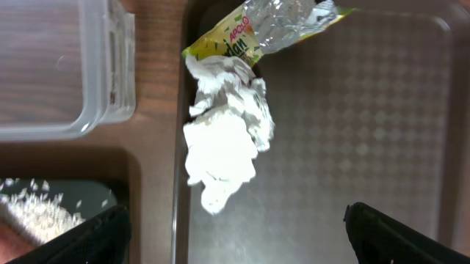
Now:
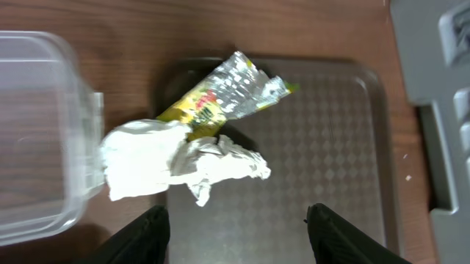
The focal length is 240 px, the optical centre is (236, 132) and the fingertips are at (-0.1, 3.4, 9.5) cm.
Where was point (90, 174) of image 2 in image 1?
[115, 90]
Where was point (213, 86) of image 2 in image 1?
[250, 13]
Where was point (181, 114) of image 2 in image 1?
[213, 46]
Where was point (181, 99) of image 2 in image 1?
[215, 28]
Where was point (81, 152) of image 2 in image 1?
[106, 67]
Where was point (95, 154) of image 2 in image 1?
[124, 76]
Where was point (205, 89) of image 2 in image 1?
[242, 17]
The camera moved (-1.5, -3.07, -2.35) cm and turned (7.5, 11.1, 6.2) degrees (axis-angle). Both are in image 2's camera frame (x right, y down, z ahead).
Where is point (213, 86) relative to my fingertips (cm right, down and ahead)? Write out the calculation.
Same point in image 1: (250, 13)
Lens distortion: small
Corrected for the turn = (250, 13) rotated by (-7.5, -11.1, -6.2) degrees = (193, 50)
Shift in y = 50 − 86 = -36 px
Pixels from centre = 50 − 132 = -82 px
Depth = (focal length × move down − pixels from centre × move ahead) ÷ shift = (240 × (-3.07) − (-82) × (-2.35)) ÷ (-36) = (-736.8 − 192.7) ÷ (-36) = -929.5 ÷ (-36) = 25.8 cm
Right of the camera = (x − centre x) × depth ÷ focal length = (213 − 236) × 25.8 ÷ 240 = -2.5 cm
Down from the camera = (y − centre y) × depth ÷ focal length = (86 − 132) × 25.8 ÷ 240 = -4.9 cm
From the fingertips = (right, down, depth) − fingertips = (-2.5, -4.9, 25.8) − (-0.1, 3.4, 9.5) = (-2.4, -8.3, 16.3) cm
Between the fingers? no
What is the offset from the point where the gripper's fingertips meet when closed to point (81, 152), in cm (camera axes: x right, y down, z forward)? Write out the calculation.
Same point in image 1: (106, 67)
Lens distortion: small
Corrected for the turn = (106, 67) rotated by (-7.5, -11.1, -6.2) degrees = (37, 112)
Shift in x = 37 − 81 = -44 px
Pixels from centre = 37 − 236 = -199 px
Depth = (focal length × move right − pixels from centre × move ahead) ÷ shift = (240 × (-1.5) − (-199) × (-2.35)) ÷ (-44) = (-360 − 467.65) ÷ (-44) = -827.65 ÷ (-44) = 18.8 cm
Right of the camera ≈ -12.3 cm
Down from the camera ≈ 1.6 cm
From the fingertips = (right, down, depth) − fingertips = (-12.3, 1.6, 18.8) − (-0.1, 3.4, 9.5) = (-12.2, -1.8, 9.3) cm
Between the fingers? no
